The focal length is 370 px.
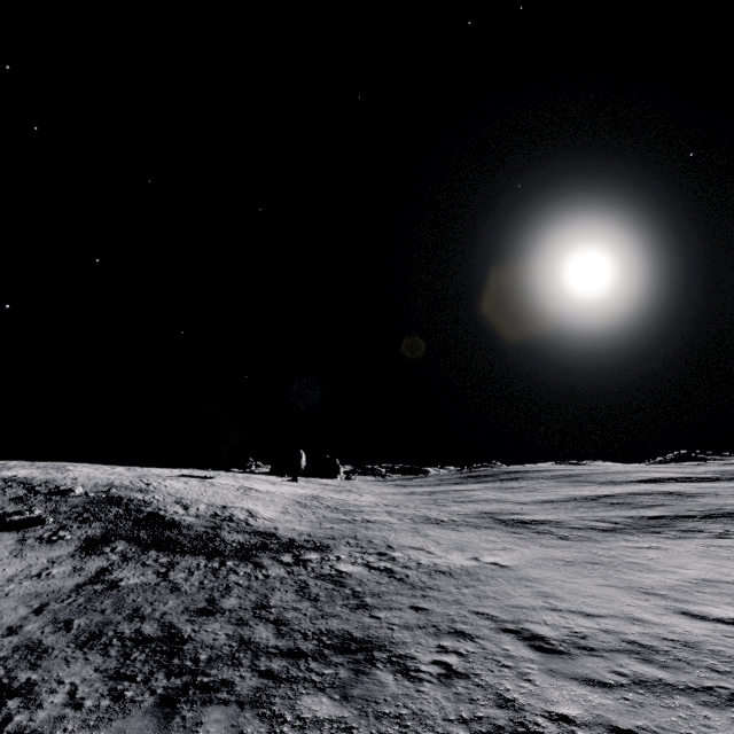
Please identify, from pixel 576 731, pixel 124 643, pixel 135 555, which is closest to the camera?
pixel 576 731

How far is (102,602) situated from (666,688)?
1798cm

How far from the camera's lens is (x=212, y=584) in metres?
15.8

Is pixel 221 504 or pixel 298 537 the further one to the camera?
pixel 221 504

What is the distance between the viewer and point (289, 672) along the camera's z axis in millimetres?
8352

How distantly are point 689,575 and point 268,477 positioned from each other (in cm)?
7414

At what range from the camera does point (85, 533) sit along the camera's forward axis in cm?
2453

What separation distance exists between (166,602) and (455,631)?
11097 mm

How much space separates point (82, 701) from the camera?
8.09m

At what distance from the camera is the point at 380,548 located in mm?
20266

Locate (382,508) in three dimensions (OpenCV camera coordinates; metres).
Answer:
(1.57, 14.40, 37.31)

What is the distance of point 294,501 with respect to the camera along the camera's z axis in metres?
40.7

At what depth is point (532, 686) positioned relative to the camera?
689 centimetres

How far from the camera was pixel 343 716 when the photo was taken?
6.57 metres

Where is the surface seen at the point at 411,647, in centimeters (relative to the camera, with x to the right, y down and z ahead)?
(108, 688, 900)

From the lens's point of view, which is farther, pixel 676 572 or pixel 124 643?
pixel 676 572

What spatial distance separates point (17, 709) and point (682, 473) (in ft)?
294

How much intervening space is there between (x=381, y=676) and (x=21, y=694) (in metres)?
8.53

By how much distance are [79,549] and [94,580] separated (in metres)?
6.47

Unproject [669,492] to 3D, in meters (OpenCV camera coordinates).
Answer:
(30.52, 12.68, 37.06)

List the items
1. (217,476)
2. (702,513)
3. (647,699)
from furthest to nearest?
(217,476) > (702,513) > (647,699)

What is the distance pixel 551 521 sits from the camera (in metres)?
26.5

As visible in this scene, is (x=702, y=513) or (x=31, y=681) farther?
(x=702, y=513)
